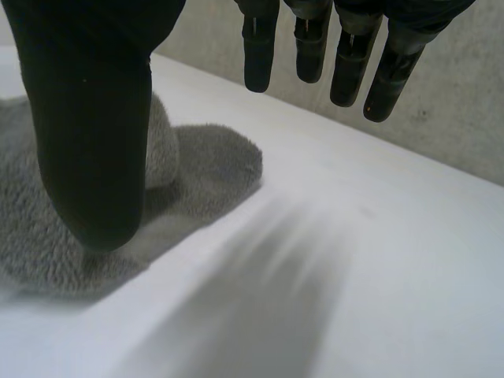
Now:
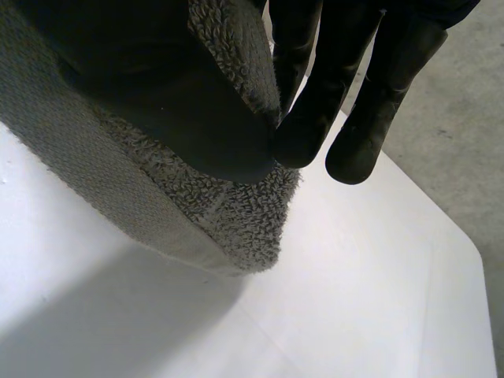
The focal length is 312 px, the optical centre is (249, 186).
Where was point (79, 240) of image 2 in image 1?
out of view
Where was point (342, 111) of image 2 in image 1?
[420, 155]
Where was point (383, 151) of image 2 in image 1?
[486, 181]
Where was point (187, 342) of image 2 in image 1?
out of view
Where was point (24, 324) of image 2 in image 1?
out of view
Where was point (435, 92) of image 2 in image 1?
out of view
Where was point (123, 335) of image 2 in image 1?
out of view
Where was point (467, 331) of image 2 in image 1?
out of view
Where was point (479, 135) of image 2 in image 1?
out of view
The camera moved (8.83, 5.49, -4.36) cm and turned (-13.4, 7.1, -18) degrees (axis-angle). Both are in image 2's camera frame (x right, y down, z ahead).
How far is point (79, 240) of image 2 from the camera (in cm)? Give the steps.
Same point in image 1: out of view, so can't triangulate
Depth ≈ 21.7 cm
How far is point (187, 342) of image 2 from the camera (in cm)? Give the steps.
Same point in image 1: out of view, so can't triangulate
Depth ≈ 21.5 cm
